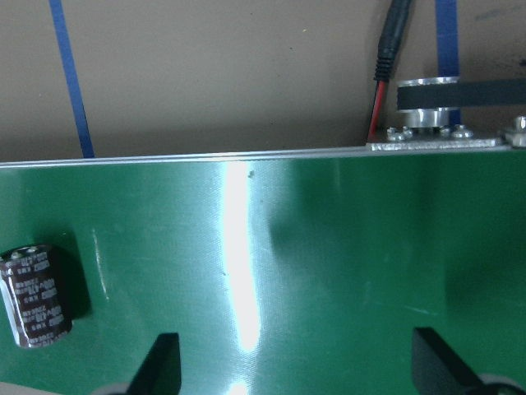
end effector to the capacitor axial: 1.8 in
fingertip-to-capacitor lateral offset: Left: 5.3 in
